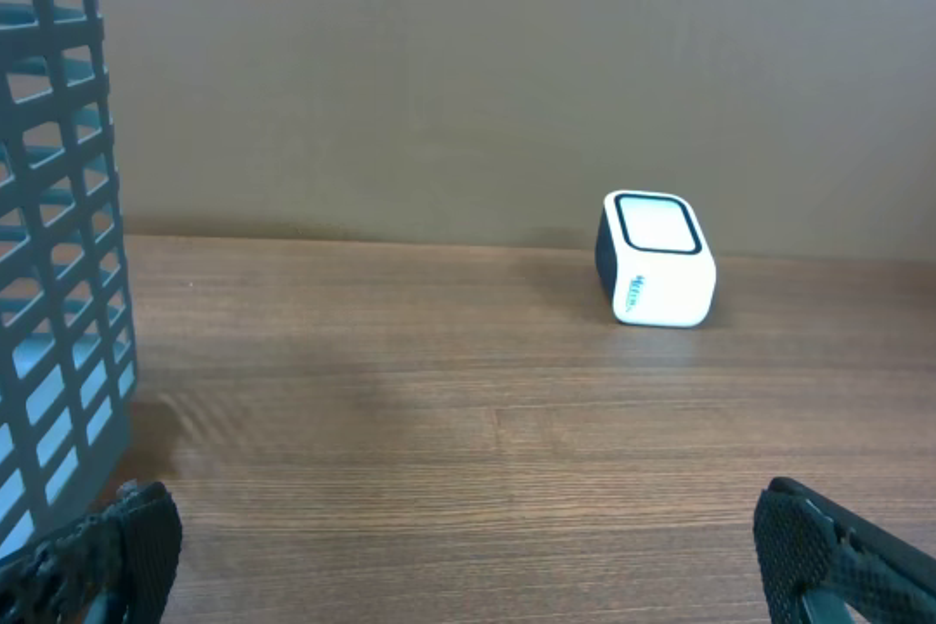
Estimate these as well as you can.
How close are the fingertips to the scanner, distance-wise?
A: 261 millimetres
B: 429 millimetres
B
